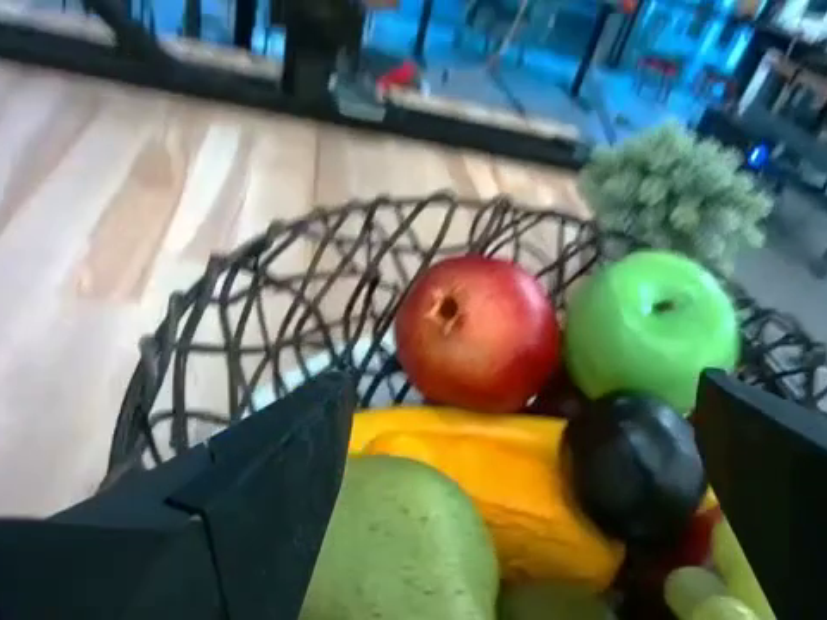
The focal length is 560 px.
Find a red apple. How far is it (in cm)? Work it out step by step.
Location: (472, 328)
Opposite edges: (395, 333), (560, 333)
Size in pixels = 560 − 395 = 165 px
Physical size ≈ 7.8 cm
Distance = focal length × physical size ÷ size in pixels = 560 × 7.8 ÷ 165 = 26.5 cm
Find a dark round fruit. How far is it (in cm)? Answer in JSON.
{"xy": [634, 457], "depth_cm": 20.3}
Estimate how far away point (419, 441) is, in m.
0.231
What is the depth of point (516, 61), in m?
3.961
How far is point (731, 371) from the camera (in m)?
0.252
